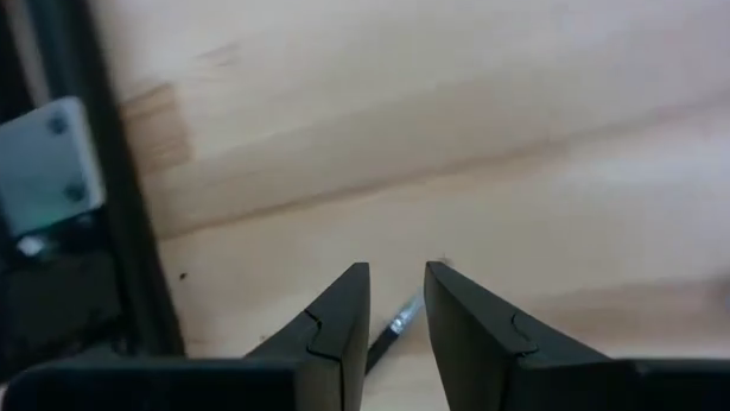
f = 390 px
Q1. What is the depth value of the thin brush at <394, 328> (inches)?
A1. 6.3 inches.

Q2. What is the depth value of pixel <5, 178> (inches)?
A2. 6.3 inches.

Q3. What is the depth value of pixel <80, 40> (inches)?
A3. 6.8 inches.

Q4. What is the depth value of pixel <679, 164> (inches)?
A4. 4.9 inches.

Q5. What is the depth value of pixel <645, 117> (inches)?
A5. 5.0 inches.

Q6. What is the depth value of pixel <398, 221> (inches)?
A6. 6.1 inches.

